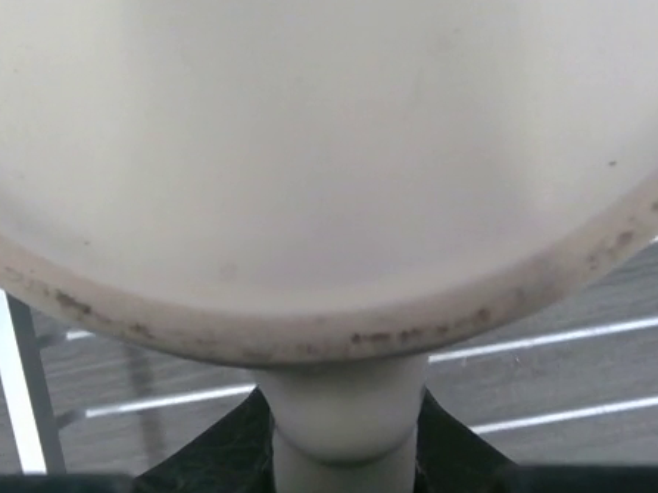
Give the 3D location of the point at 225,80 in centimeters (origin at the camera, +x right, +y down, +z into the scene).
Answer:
(-1.0, -1.6, 6.2)

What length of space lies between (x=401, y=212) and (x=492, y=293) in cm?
1.1

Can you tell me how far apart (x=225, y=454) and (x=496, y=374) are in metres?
0.154

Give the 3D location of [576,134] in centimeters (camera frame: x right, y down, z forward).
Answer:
(2.3, -1.0, 5.9)

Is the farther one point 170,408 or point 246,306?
point 170,408

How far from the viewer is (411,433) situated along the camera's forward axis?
0.253 ft

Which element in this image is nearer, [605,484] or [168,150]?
[605,484]

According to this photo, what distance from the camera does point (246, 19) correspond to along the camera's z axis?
6.2cm

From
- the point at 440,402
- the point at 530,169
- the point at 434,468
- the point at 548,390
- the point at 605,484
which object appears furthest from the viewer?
the point at 548,390

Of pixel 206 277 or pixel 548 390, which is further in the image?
pixel 548 390

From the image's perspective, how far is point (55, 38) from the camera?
0.065 m

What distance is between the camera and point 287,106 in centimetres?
6.1

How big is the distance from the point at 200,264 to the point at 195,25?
23 millimetres

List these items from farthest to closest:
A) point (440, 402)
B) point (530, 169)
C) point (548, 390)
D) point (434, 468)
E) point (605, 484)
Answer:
point (548, 390) → point (440, 402) → point (434, 468) → point (530, 169) → point (605, 484)

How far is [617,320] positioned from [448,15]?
188mm

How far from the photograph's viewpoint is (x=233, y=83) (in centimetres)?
6.2

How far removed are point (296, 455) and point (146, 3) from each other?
0.172ft

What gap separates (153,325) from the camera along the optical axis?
0.190ft

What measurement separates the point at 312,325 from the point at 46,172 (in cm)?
3.0

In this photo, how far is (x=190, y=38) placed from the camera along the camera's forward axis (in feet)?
0.207

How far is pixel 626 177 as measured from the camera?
0.191 ft

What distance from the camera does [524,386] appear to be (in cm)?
22.1

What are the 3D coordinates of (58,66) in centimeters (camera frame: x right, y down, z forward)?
(-2.6, -1.8, 6.5)
